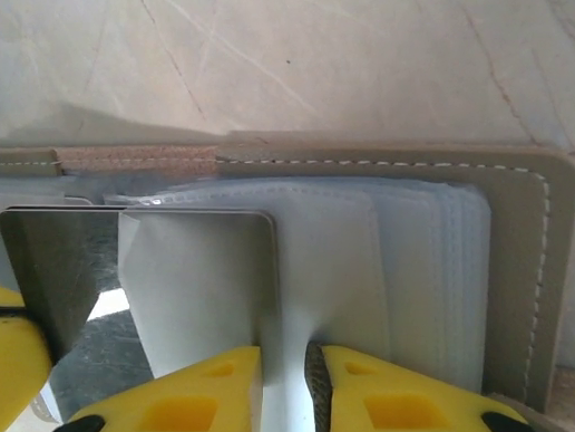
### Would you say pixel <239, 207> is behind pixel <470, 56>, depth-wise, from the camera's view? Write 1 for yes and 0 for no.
1

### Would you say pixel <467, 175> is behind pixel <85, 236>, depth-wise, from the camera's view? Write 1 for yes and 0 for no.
0

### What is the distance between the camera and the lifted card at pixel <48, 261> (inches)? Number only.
3.6

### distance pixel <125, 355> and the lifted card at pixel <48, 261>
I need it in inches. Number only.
1.1

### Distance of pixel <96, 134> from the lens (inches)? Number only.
3.8

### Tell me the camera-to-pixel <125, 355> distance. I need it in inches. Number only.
4.0

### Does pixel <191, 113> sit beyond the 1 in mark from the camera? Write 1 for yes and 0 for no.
1

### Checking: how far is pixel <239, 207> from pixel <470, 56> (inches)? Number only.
1.8

